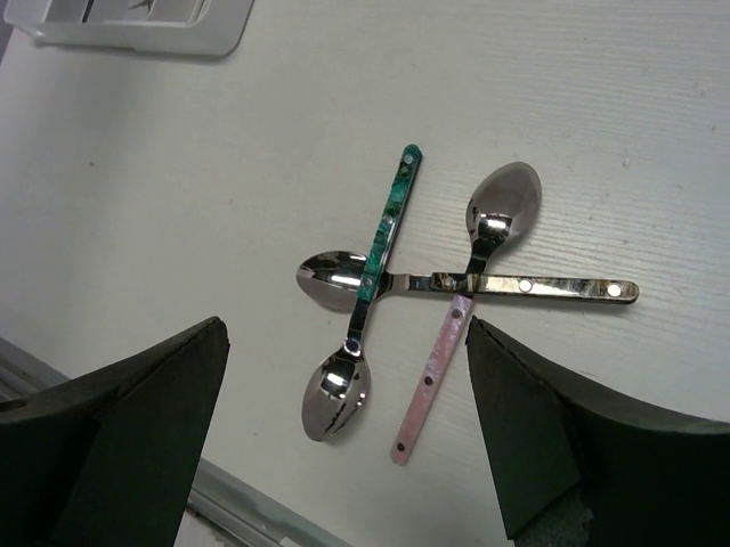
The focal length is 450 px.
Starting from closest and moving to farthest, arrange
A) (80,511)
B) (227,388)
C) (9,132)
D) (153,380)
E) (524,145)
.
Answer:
(80,511), (153,380), (524,145), (227,388), (9,132)

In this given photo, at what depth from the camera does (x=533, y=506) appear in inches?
3.65

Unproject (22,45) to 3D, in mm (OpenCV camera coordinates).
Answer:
(-440, -302, 567)

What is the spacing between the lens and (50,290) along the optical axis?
0.462 m

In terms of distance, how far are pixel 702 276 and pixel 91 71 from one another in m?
0.603

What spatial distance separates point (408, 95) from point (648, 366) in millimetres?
241

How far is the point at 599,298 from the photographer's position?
0.790 feet

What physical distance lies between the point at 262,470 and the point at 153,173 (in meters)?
0.293

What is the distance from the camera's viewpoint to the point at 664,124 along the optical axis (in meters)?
0.263

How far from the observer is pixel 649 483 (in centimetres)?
5.6

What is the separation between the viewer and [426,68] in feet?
1.089

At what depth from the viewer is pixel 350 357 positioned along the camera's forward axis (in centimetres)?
30.5

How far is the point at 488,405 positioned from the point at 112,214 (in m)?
0.440

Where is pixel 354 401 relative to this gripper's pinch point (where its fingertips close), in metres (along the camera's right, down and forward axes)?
(-0.001, 0.063, 0.143)

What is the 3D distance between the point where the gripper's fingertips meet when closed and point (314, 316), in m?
0.186

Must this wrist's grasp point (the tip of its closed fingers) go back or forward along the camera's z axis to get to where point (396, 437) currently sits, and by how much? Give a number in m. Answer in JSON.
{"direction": "forward", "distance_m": 0.139}

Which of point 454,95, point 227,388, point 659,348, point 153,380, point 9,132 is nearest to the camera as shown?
point 153,380

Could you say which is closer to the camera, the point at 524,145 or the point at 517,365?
the point at 517,365

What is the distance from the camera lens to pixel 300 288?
34.1cm

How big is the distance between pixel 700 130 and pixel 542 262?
115 mm

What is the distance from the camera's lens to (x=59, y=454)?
0.068 m

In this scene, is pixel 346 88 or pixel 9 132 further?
pixel 9 132

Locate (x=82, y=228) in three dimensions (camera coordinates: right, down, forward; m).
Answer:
(-0.292, -0.054, 0.457)

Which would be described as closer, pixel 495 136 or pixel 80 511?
pixel 80 511

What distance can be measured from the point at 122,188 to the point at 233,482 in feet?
0.994

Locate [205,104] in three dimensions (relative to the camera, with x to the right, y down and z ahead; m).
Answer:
(-0.150, -0.165, 0.417)

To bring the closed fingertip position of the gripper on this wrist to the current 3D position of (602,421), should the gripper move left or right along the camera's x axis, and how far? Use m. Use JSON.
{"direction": "right", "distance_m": 0.043}
